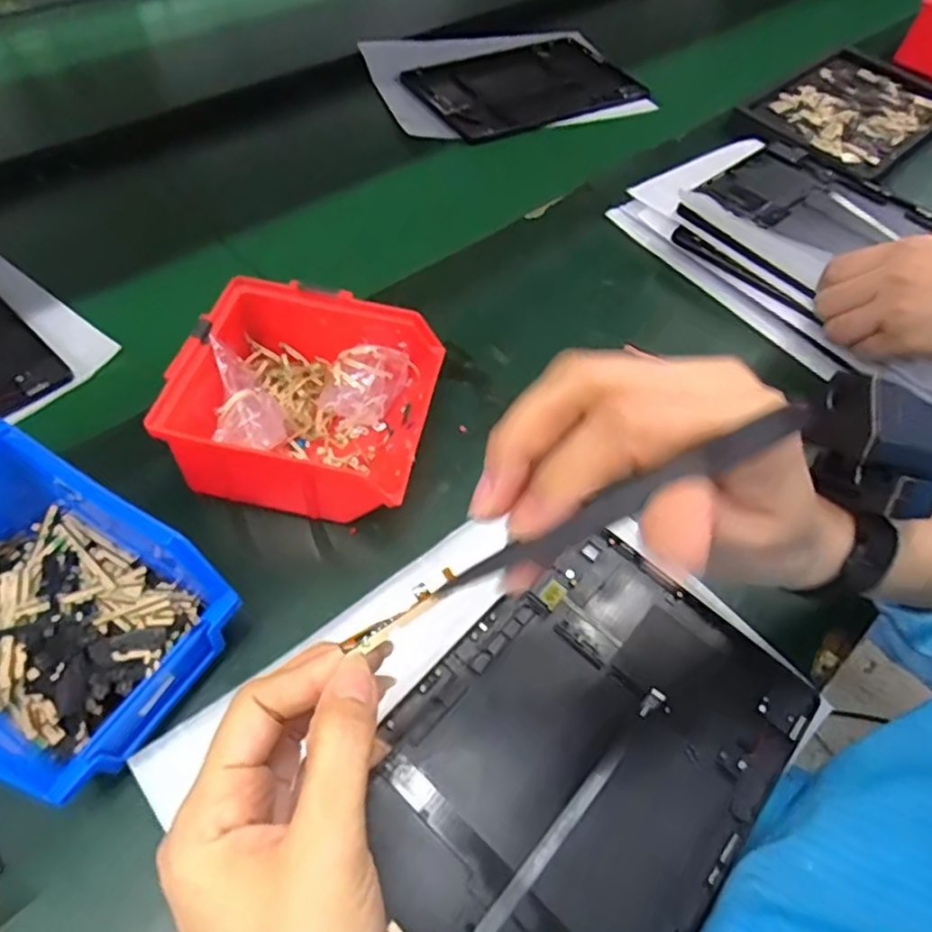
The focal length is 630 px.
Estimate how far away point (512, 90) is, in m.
0.685
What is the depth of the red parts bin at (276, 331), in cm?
37.2
